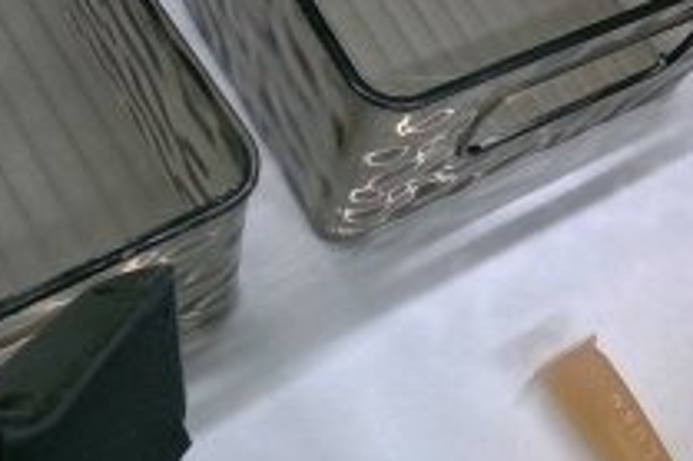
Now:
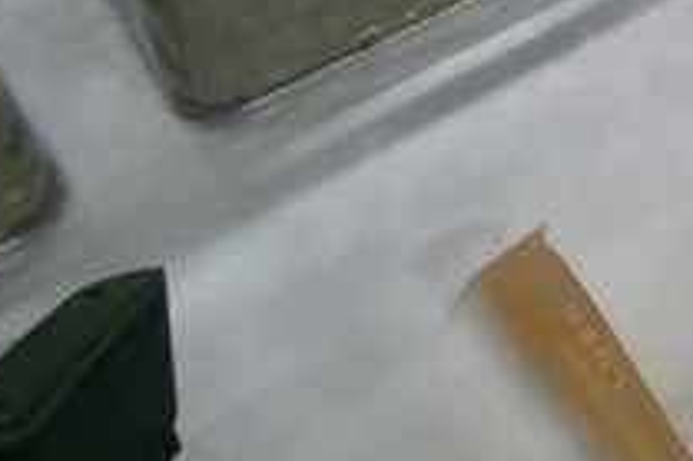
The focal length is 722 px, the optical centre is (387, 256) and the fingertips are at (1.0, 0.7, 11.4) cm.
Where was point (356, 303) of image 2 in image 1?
[450, 386]
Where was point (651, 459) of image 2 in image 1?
out of view
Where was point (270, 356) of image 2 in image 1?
[385, 424]
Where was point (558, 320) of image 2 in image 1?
[606, 405]
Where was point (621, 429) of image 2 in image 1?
out of view
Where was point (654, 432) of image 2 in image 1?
out of view
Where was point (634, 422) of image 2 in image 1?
out of view
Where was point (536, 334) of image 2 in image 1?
[587, 415]
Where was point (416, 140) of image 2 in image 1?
[493, 263]
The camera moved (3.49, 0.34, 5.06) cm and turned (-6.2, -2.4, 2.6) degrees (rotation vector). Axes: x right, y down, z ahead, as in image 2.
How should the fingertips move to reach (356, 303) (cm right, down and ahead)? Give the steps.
Match in image 1: (450, 386)
Lens distortion: small
With the camera's turn undone = (450, 386) rotated by (6.2, 2.4, -2.6) degrees = (484, 303)
Shift in x = 484 - 356 = 128 px
Pixels from centre = 484 - 387 = 97 px
Depth = (focal length · move right - pixels from centre · move ahead) / shift = (722 · 3.49 - 97 · 5.06) / 128 = (2519.78 - 490.82) / 128 = 2028.96 / 128 = 15.9 cm
Right of the camera = (x - centre x) · depth / focal length = (356 - 387) · 15.9 / 722 = -0.7 cm
Down from the camera = (y - centre y) · depth / focal length = (303 - 256) · 15.9 / 722 = 1.0 cm
From the fingertips = (right, down, depth) - fingertips = (-0.7, 1.0, 15.9) - (1.0, 0.7, 11.4) = (-1.7, 0.3, 4.5) cm
Would the fingertips close on that exact spot? no
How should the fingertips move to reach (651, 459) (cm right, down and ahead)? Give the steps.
Match in image 1: out of view, so can't triangulate
Depth ≈ 14.9 cm
Right of the camera = (x - centre x) · depth / focal length = (651 - 387) · 14.9 / 722 = 5.4 cm
Down from the camera = (y - centre y) · depth / focal length = (459 - 256) · 14.9 / 722 = 4.2 cm
From the fingertips = (right, down, depth) - fingertips = (5.4, 4.2, 14.9) - (1.0, 0.7, 11.4) = (4.4, 3.5, 3.5) cm
Would the fingertips close on that exact spot? no
